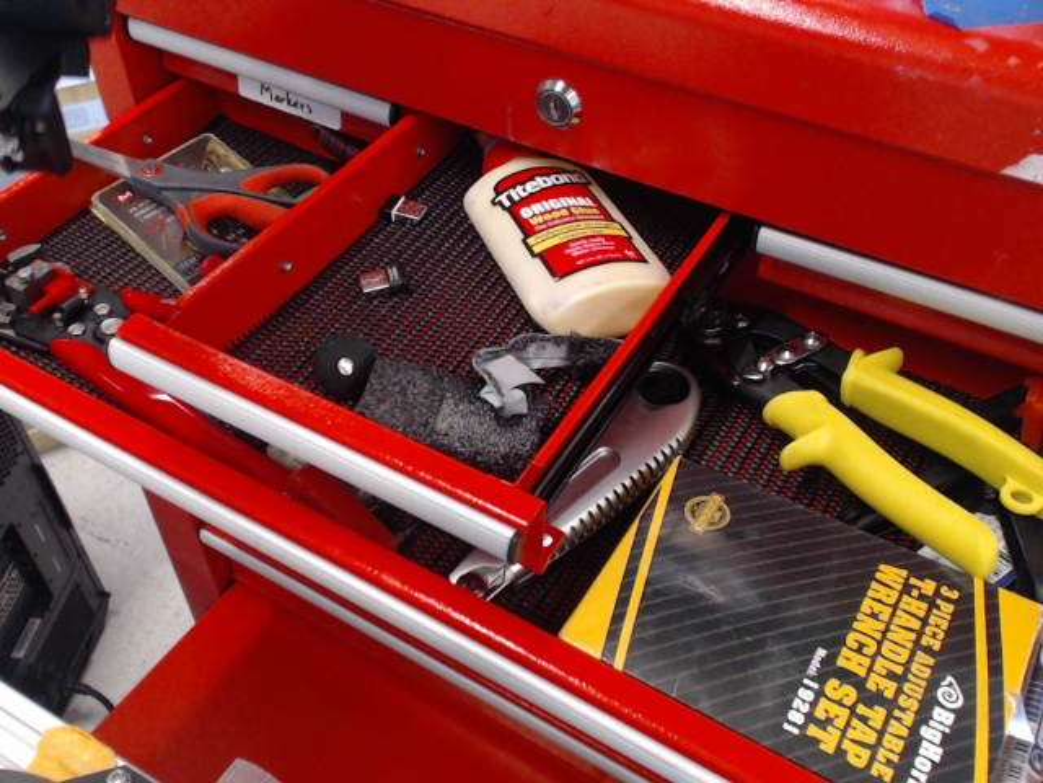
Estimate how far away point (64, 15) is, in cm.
34.9
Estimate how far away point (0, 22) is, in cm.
34.8
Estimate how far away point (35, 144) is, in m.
0.38
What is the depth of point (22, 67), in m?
0.34
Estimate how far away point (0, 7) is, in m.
0.34
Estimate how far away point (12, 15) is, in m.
0.35
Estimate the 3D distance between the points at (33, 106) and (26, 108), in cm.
0.2
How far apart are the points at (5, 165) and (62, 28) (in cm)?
6.6
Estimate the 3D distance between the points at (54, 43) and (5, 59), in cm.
1.7
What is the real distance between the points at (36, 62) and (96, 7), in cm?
2.9
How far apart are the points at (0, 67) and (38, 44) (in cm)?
1.6
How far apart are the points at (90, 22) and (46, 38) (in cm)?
1.6
